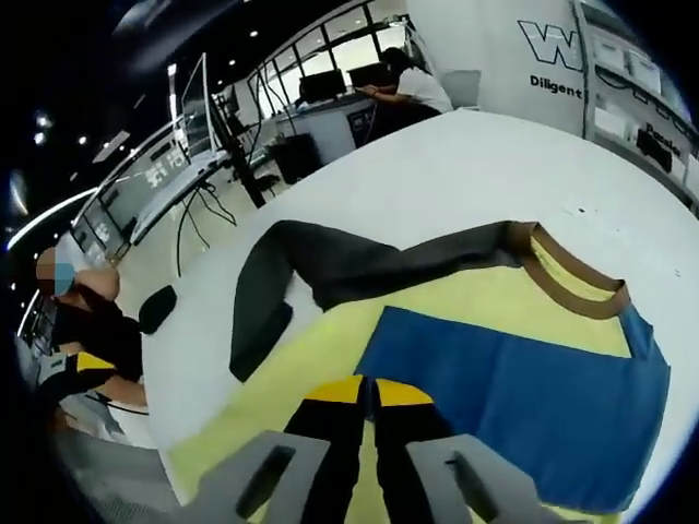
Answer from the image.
### Find the distance between the spot at pixel [268, 437] and the camera.
A: 31mm
B: 54mm
B

### The spot at pixel [272, 416] is how far from the camera?
A: 235mm
B: 141mm
B

### What is the distance between the camera and the blue sleeve seen at [524, 388]?
A: 113mm
B: 224mm
A

### What is the true 3D distance from the spot at pixel [468, 254] to the blue sleeve seen at [524, 388]?
A: 63mm
B: 122mm
B

### Between the spot at pixel [306, 353] and the spot at pixel [519, 151], what's the distance?
A: 350mm
B: 526mm
B

